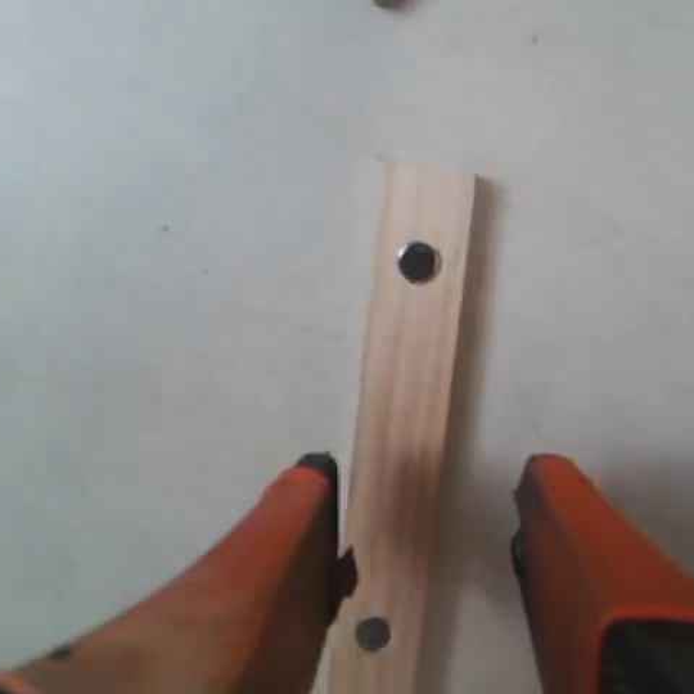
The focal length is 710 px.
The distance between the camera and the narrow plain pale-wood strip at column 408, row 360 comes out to 130 mm.
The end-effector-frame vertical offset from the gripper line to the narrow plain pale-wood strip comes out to 19 mm up.
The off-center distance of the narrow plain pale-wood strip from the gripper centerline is 5 mm to the left.
